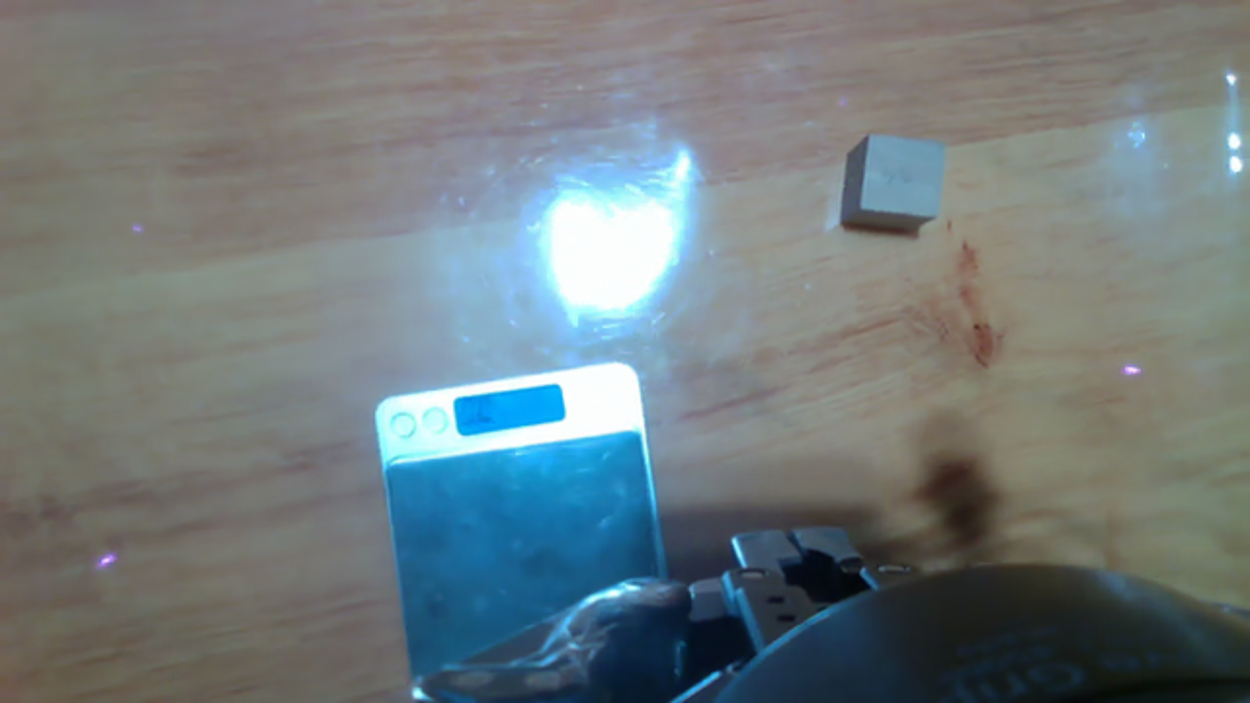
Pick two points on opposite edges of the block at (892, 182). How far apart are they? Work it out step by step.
Real size: about 3.7 cm
Endpoints: (846, 178), (941, 187)
Size in pixels = sqrt((941 - 846)^2 + (187 - 178)^2) = 95 px
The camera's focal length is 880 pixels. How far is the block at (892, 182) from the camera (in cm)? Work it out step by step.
Distance from the camera = focal length * real size / size in pixels = 880 * 3.7 / 95 = 34.3 cm
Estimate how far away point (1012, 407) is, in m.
0.368
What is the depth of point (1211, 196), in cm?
37.3
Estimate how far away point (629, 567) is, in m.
0.351
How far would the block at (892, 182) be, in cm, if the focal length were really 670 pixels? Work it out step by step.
Distance from the camera = focal length * real size / size in pixels = 670 * 3.7 / 95 = 26.1 cm
